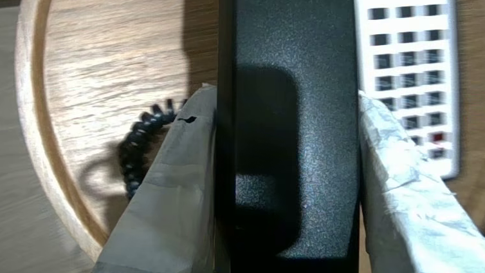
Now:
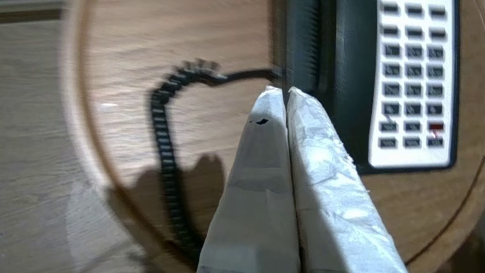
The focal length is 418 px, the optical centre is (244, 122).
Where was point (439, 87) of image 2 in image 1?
[436, 94]
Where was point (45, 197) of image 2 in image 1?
[35, 191]
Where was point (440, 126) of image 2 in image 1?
[440, 136]
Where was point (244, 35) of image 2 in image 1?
hidden
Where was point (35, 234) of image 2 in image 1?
[27, 229]
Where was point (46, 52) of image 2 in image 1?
hidden
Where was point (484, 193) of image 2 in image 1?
out of view
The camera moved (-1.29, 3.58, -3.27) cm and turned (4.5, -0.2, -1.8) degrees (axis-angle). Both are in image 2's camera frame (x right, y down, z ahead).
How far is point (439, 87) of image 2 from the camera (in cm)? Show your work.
Same point in image 1: (436, 94)
Lens distortion: small
Without the rotation = (436, 94) rotated by (-4.5, 0.2, 1.8) degrees = (438, 133)
Shift in y = 133 - 87 = 46 px
Pixels from centre = 133 - 122 = 11 px
Depth = (focal length × move down - pixels from centre × move ahead) / shift = (418 × 3.58 - 11 × (-3.27)) / 46 = (1496.44 - (-35.97)) / 46 = 1532.41 / 46 = 33.3 cm
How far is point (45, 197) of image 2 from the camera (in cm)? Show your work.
Same point in image 1: (35, 191)
Lens distortion: small
Without the rotation = (35, 191) rotated by (-4.5, 0.2, 1.8) degrees = (31, 218)
Shift in y = 218 - 197 = 21 px
Pixels from centre = 218 - 122 = 96 px
Depth = (focal length × move down - pixels from centre × move ahead) / shift = (418 × 3.58 - 96 × (-3.27)) / 21 = (1496.44 - (-313.92)) / 21 = 1810.36 / 21 = 86.2 cm
